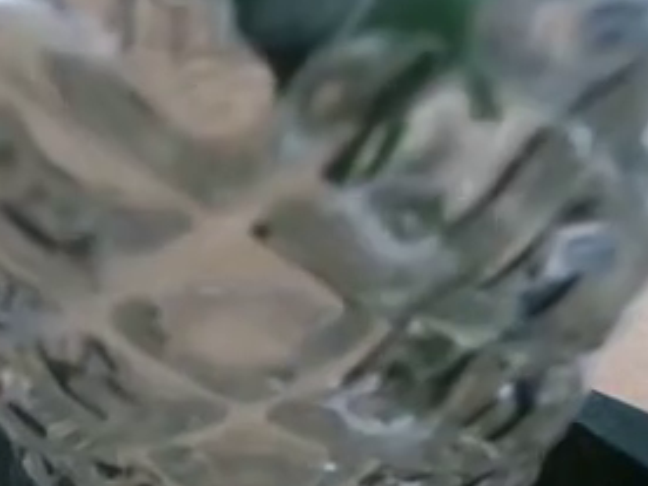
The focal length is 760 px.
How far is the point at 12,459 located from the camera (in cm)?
7.3

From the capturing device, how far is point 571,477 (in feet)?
0.274

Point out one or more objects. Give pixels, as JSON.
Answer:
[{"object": "cut-glass vase", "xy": [271, 266]}]

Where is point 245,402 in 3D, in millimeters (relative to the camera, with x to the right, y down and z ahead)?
(-7, 14, 67)

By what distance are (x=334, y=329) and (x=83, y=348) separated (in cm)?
2.2

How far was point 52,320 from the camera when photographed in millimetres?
64

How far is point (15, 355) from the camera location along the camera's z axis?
0.067 metres

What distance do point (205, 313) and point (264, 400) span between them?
0.010 meters

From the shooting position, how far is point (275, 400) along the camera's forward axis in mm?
67

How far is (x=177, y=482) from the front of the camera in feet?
0.237

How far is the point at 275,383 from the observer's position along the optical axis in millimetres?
66

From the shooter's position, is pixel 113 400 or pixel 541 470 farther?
pixel 541 470

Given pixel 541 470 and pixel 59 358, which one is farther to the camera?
pixel 541 470

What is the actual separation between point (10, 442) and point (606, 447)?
59mm

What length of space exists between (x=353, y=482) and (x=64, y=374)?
0.030 m

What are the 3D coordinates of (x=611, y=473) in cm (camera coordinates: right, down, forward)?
(2.7, 2.2, 7.8)

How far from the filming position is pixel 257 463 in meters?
0.071
